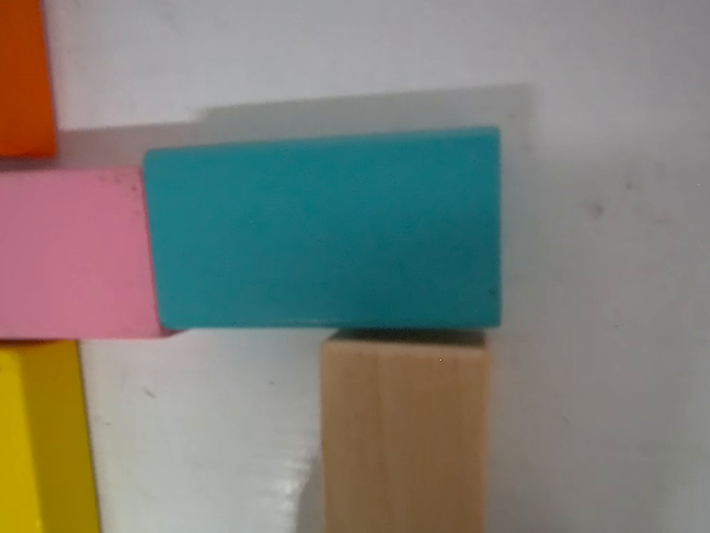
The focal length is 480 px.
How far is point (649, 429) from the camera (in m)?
0.090
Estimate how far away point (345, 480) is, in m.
0.081
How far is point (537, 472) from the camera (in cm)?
9.4
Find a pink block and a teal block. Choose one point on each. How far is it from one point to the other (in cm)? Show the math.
Pink block: pixel (17, 254), depth ≈ 8.7 cm
Teal block: pixel (343, 230), depth ≈ 7.8 cm
Gap across the image ≈ 6.0 cm
Depth gap = 8.7 − 7.8 = 0.9 cm
Total distance = √(gap across the image² + depth gap²) = √(6.0² + 0.9²) = 6.1 cm
